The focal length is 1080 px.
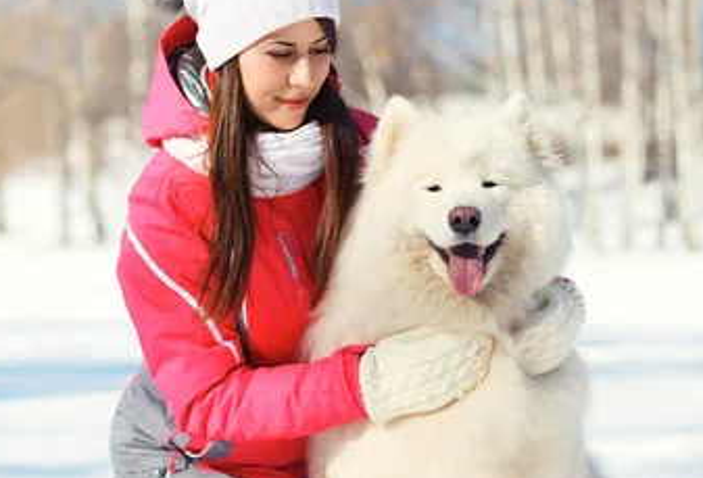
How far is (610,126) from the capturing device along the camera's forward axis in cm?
2673

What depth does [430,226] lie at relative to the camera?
2214 millimetres

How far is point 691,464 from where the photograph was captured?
4.38 m

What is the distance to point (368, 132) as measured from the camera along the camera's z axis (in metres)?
2.82

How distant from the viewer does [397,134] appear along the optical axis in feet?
7.88

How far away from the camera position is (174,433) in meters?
2.56

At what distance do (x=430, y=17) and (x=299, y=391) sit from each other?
20.5 metres

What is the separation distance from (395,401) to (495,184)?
514 millimetres

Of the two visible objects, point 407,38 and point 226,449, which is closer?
point 226,449

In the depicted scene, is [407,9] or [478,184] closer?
[478,184]

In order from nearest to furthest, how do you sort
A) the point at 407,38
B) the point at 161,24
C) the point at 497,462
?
1. the point at 497,462
2. the point at 161,24
3. the point at 407,38

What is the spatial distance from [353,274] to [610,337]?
637cm

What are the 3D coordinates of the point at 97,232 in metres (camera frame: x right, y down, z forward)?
(-4.91, -0.11, 21.10)

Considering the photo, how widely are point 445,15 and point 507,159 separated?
19.9m

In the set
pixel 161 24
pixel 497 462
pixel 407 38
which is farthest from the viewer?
pixel 407 38

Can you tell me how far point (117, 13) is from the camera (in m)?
20.1

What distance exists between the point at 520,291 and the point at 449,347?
0.24m

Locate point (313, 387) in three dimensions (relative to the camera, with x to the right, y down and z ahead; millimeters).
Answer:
(-77, 305, 2209)

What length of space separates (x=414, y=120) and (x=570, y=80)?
671 inches

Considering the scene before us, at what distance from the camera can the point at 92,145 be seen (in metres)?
20.4

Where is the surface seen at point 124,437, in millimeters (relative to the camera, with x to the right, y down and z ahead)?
(-569, 496, 2699)

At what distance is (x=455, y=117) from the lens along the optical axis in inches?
96.5

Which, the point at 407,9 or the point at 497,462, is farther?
the point at 407,9
